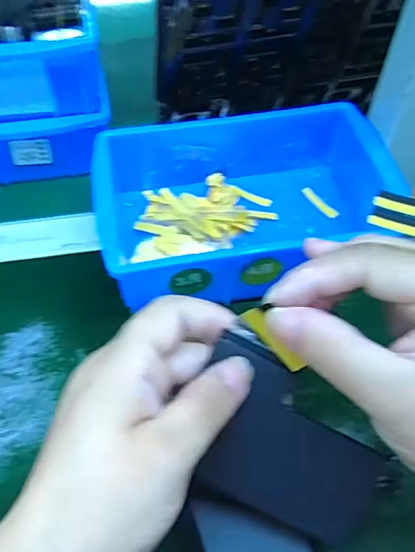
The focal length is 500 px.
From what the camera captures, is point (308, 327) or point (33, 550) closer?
point (33, 550)

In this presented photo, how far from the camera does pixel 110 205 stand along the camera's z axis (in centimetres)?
33.0

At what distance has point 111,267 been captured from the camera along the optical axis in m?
0.302

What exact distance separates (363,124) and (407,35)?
68 millimetres

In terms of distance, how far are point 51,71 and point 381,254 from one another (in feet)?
0.937

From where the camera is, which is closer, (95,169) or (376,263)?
(376,263)

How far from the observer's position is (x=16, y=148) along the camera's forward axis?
0.405 meters

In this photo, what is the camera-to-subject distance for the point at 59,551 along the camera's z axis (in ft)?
0.524

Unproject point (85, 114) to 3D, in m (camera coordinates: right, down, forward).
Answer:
(-0.096, -0.127, 0.392)

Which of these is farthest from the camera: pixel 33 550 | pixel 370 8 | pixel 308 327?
pixel 370 8

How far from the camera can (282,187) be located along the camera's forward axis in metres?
0.417

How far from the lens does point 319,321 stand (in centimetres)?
18.9

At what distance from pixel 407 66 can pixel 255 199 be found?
0.467ft

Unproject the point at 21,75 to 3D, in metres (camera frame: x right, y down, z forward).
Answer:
(-0.135, -0.145, 0.360)

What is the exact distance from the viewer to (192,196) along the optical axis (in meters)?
0.404

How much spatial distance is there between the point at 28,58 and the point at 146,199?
13.2cm

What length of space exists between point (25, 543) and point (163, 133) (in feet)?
1.002

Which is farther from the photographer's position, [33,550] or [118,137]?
[118,137]

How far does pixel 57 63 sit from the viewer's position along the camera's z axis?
35.5 cm

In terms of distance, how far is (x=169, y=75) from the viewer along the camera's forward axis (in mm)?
364

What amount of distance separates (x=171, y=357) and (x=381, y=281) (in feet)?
0.286

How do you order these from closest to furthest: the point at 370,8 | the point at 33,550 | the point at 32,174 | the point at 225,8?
the point at 33,550
the point at 225,8
the point at 370,8
the point at 32,174

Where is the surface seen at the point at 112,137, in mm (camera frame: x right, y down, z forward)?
(-70, -102, 370)
